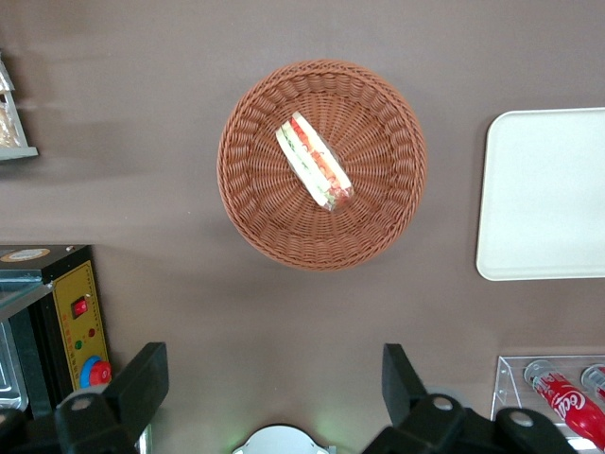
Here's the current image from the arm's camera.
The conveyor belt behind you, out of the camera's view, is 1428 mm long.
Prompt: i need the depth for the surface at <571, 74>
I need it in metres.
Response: 0.524

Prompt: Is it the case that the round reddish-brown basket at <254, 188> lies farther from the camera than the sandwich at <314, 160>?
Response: yes

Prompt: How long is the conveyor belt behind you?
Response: The conveyor belt is 1428 mm long.

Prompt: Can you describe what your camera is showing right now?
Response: A wrapped sandwich sits in a round woven basket on a grey-brown surface, with a pale tray to the right, red bottles in a clear holder at the lower right, a black and yellow machine at the lower left, and dark gripper parts along the bottom edge.

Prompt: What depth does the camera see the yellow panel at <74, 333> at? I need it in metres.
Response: 0.546

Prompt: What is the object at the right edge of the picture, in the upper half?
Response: It is a pale, flat rectangular tray with rounded corners.

